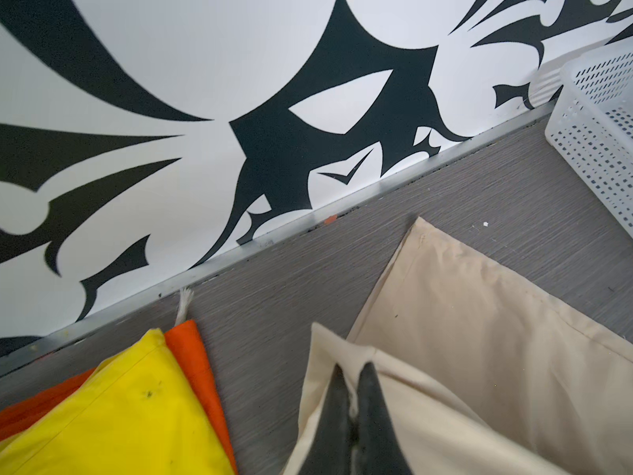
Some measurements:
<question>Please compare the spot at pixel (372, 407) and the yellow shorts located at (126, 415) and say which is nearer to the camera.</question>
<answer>The spot at pixel (372, 407) sits closer.</answer>
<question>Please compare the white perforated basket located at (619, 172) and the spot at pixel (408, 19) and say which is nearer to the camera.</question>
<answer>The spot at pixel (408, 19) sits closer.</answer>
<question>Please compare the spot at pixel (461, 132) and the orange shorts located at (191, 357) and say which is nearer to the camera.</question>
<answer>The orange shorts located at (191, 357) sits closer.</answer>
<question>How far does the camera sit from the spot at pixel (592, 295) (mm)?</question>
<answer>The depth is 314 mm.</answer>
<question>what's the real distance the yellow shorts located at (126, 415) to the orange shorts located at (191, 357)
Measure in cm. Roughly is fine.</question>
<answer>Best guess: 7 cm.</answer>
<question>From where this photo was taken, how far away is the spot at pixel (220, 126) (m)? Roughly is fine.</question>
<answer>0.25 m, roughly.</answer>
